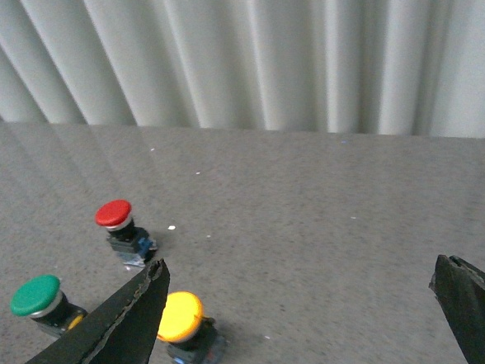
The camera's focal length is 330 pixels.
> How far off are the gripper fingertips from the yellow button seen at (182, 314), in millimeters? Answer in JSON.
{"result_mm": 167}
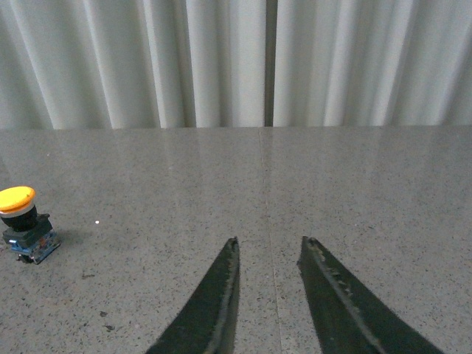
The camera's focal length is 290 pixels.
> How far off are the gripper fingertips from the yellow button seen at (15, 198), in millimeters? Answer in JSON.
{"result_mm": 285}
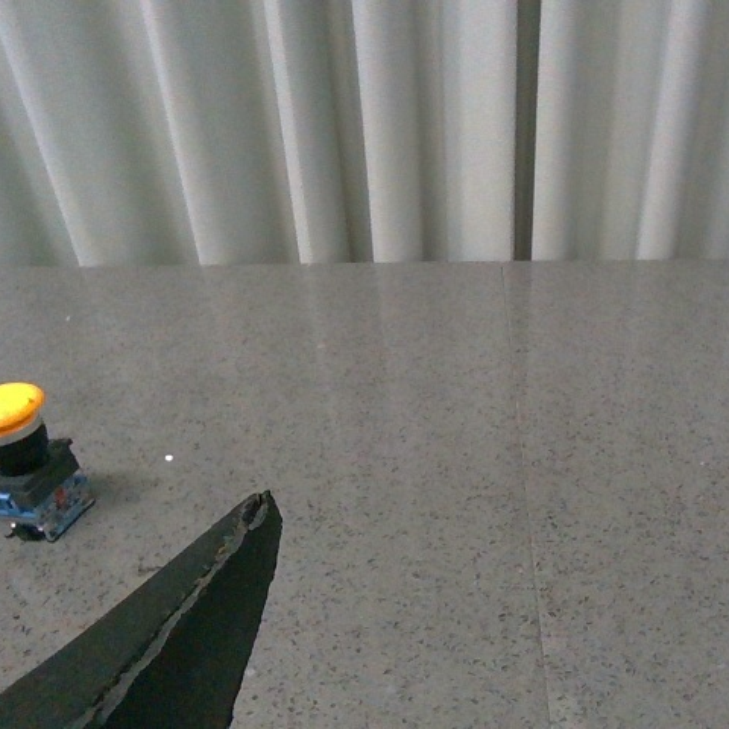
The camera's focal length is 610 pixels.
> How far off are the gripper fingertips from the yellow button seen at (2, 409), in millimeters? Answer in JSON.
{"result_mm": 286}
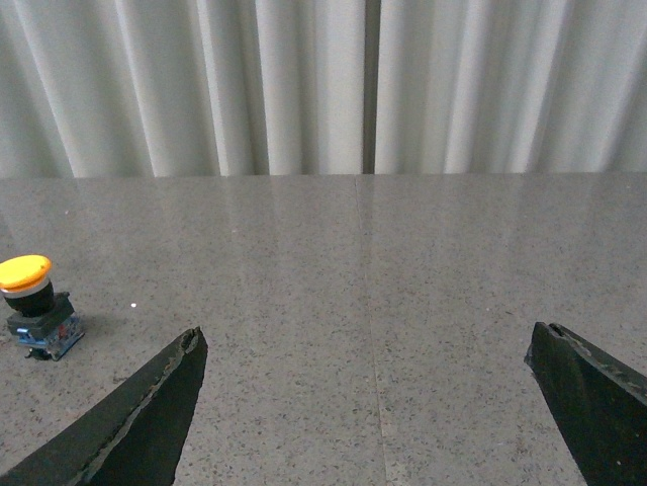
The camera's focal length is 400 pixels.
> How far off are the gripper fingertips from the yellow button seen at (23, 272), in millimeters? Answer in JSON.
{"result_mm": 285}
